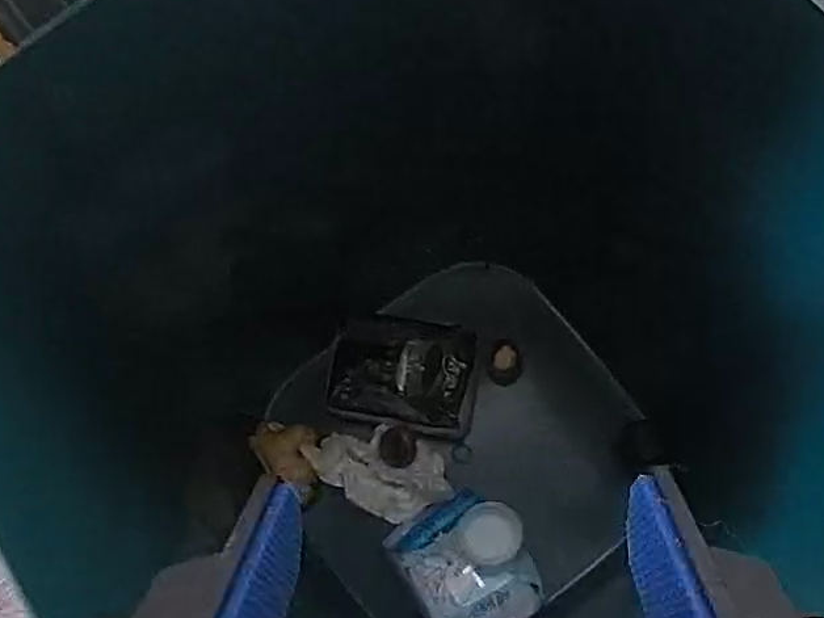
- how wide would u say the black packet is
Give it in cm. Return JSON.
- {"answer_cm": 5.4}
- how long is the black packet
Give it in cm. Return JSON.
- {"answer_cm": 7.6}
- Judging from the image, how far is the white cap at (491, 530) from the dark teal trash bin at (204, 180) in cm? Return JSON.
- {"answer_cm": 22.0}
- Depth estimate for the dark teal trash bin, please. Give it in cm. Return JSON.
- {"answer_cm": 26.0}
